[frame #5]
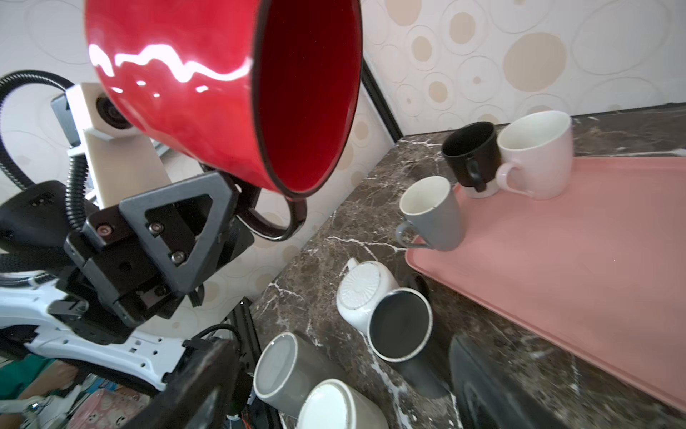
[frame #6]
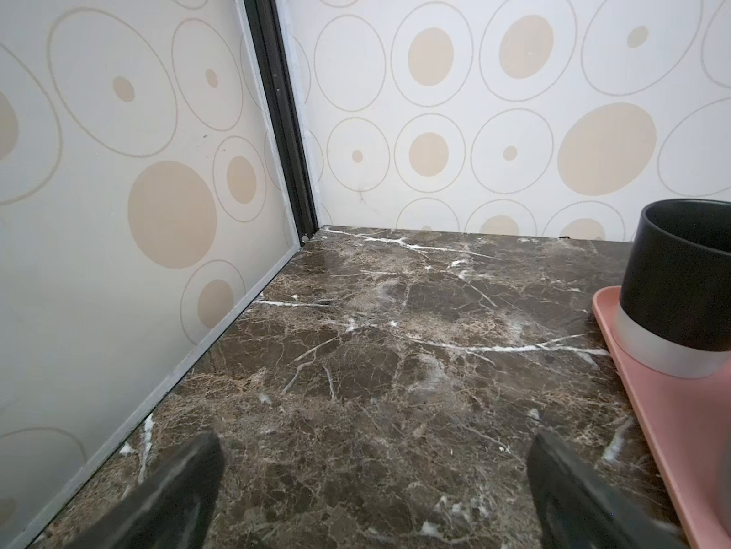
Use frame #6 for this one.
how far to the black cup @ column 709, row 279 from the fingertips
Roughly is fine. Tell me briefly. roughly 23 cm
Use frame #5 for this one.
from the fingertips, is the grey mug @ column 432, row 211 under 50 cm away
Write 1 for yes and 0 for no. 1
